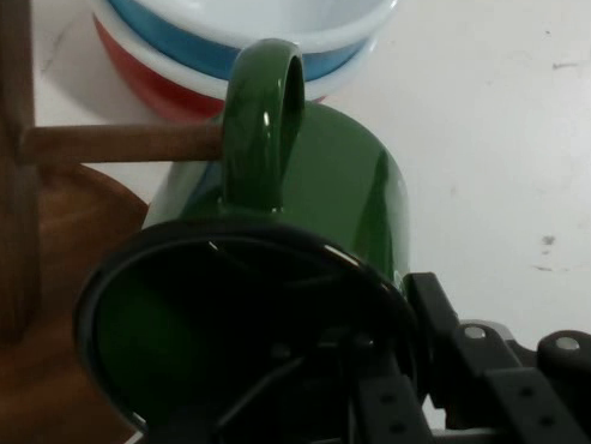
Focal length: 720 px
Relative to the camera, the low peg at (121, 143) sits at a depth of 16.0 centimetres.
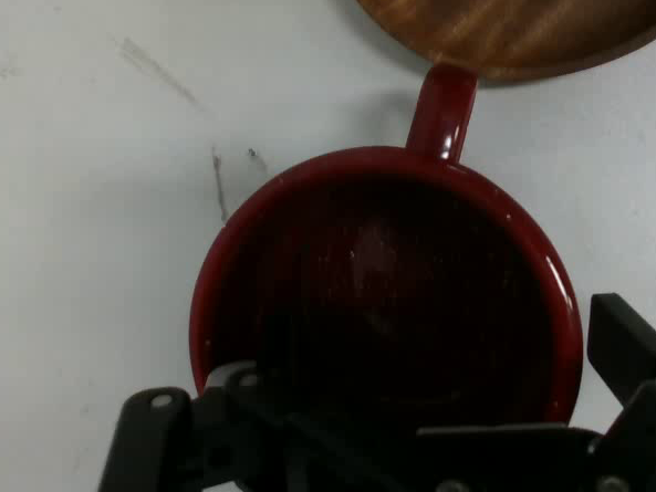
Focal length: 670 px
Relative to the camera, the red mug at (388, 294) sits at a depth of 22.5 centimetres.
